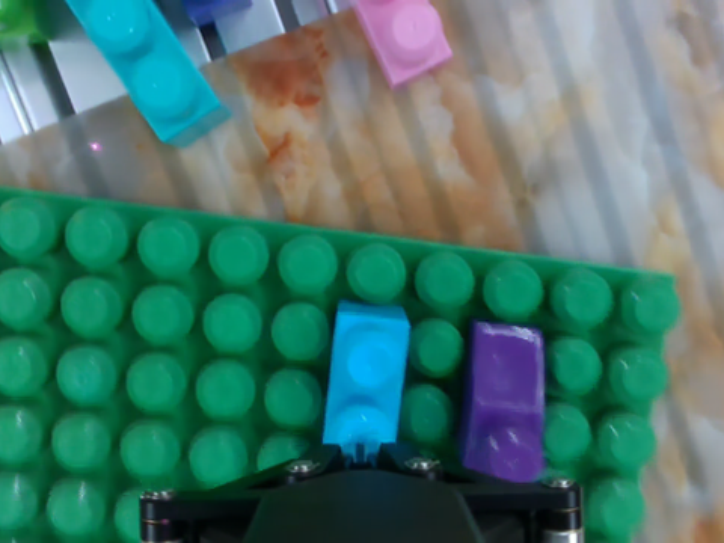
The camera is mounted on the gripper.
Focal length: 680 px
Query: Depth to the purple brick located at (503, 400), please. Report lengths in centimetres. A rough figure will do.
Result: About 30 centimetres.
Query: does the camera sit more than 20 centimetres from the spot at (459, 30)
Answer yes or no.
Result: Yes.
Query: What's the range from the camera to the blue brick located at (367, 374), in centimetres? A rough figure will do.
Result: About 29 centimetres.
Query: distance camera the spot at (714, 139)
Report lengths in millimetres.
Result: About 352 millimetres.
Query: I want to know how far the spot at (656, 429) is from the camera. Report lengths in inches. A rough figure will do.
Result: About 14 inches.
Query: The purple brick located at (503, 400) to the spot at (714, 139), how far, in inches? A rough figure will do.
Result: About 7 inches.
